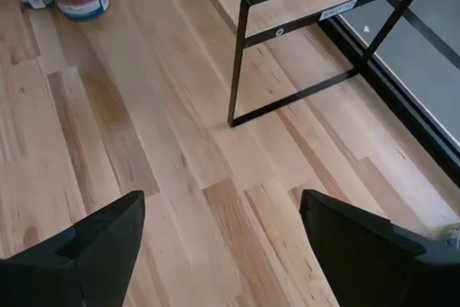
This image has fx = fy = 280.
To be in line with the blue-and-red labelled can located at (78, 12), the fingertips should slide 20.0 centimetres left.
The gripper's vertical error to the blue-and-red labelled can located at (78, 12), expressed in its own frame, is 11.1 centimetres up.
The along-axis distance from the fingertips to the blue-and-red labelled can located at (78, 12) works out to 37.7 centimetres.
